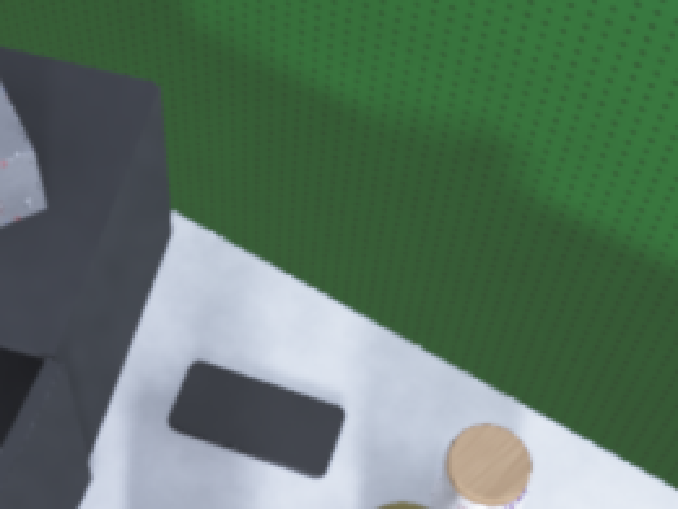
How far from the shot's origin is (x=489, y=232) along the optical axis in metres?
1.654

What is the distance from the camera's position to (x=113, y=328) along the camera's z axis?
1.178 metres

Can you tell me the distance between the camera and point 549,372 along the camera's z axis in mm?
1829

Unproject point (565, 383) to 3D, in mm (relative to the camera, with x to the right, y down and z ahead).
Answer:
(279, 160, 1828)

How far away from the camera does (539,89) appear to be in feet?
4.635

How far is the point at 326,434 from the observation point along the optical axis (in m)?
1.230

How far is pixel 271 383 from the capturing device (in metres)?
1.253

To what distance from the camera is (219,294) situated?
130.1 cm

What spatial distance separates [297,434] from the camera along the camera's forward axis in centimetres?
122.8

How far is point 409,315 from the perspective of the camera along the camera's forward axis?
1.911 metres

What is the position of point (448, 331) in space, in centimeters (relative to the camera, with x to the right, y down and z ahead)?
(14.0, 9.9, 188.7)
